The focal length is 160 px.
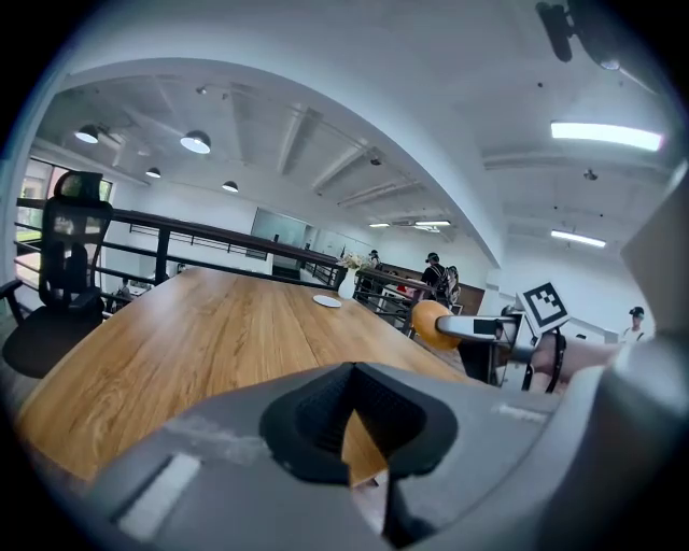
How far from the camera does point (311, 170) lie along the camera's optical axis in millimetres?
4595

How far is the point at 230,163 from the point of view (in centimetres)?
411.4

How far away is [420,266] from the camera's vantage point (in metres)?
5.43

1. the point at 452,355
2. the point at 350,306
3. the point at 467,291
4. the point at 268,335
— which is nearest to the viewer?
the point at 268,335

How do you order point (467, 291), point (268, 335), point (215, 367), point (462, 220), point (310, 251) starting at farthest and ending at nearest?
point (467, 291), point (462, 220), point (310, 251), point (268, 335), point (215, 367)

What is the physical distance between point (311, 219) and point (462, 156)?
520.7 centimetres

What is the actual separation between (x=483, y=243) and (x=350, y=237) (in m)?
4.66

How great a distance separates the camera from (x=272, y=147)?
3633 mm

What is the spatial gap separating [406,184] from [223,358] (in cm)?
440.5

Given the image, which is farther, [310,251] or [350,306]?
[310,251]

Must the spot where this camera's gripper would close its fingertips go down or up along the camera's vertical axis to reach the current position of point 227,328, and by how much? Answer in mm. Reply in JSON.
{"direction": "down", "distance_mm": 81}

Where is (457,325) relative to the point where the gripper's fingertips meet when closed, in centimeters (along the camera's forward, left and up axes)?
(8.3, -14.1, -1.1)

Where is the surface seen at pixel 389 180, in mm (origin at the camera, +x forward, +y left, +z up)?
(3868, -1104, 2610)

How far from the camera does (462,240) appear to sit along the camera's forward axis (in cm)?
464.0

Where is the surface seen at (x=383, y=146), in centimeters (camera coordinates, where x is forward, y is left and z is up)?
(128.3, -34.5, 125.5)

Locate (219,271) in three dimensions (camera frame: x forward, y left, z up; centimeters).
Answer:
(78.1, 72.9, 3.7)

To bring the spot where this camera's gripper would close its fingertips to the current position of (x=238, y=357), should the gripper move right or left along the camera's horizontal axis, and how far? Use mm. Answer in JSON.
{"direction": "left", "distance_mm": 240}

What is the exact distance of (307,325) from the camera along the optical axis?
541mm

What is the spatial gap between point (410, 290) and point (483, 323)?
7.197ft

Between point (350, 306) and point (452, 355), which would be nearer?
point (350, 306)

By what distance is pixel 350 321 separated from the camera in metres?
0.70

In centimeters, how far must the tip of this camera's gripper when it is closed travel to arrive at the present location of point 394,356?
45.8

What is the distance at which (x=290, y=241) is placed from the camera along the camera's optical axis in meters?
5.91

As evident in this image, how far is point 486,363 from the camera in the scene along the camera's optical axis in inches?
7.33

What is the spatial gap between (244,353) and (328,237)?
5.98m

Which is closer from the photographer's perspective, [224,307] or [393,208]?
[224,307]

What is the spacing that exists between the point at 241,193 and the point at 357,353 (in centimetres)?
636.1
